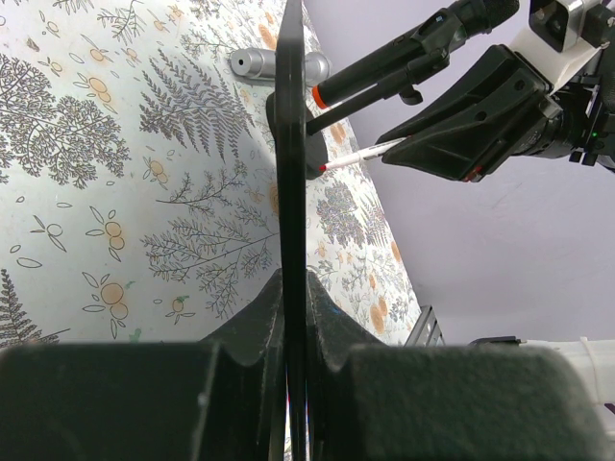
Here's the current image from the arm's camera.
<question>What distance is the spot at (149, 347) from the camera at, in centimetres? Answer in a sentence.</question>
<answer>Looking through the camera, the spot at (149, 347) is about 3.4 centimetres away.</answer>
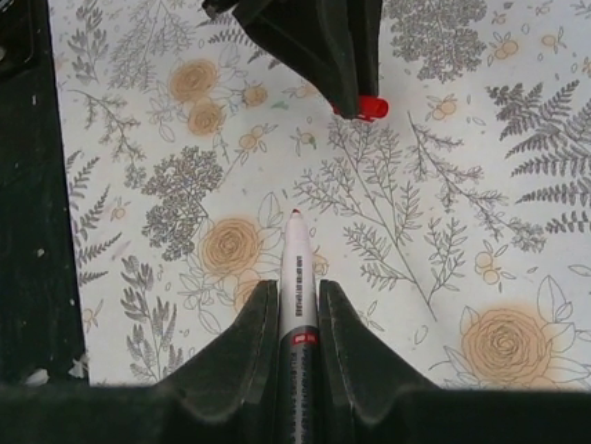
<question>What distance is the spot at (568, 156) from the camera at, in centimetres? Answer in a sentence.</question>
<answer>Looking through the camera, the spot at (568, 156) is about 30.9 centimetres away.</answer>
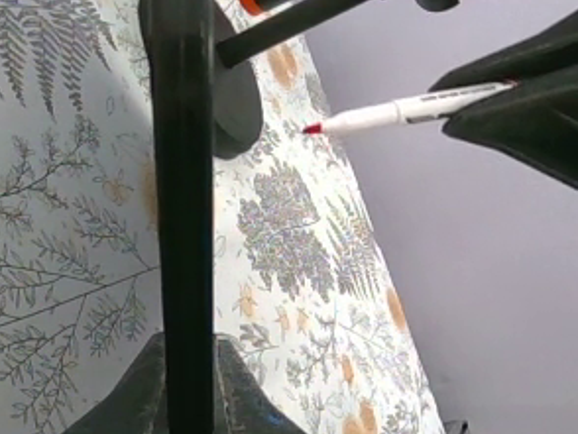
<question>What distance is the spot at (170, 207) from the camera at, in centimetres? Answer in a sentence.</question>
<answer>Looking through the camera, the spot at (170, 207) is about 7.9 centimetres away.</answer>
